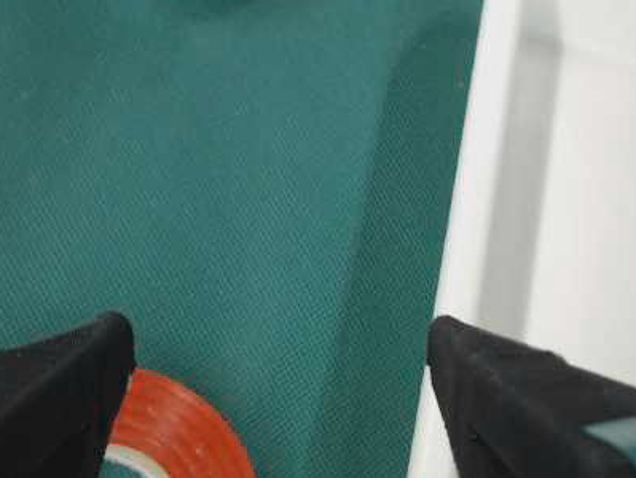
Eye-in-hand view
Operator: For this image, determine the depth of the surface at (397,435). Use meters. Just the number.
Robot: 0.275
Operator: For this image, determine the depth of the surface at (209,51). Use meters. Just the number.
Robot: 0.293
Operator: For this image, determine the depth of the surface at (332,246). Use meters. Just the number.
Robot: 0.286
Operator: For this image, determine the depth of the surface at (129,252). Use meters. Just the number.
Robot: 0.270
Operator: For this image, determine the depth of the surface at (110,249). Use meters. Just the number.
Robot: 0.269
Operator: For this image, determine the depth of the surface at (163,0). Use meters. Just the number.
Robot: 0.293
